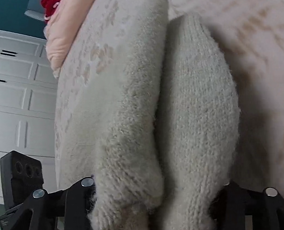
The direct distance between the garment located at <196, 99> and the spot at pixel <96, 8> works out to 78 centimeters.
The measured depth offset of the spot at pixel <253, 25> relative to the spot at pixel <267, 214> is 7 centimeters.
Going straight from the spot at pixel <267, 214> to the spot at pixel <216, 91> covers 7 centimeters.
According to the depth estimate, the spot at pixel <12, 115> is 130 centimeters from the camera.
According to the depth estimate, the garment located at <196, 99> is 9 centimeters from the camera.
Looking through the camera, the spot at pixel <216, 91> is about 9 centimeters away.
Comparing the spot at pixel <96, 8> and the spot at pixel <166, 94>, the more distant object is the spot at pixel <96, 8>.
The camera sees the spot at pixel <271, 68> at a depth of 10 centimeters.
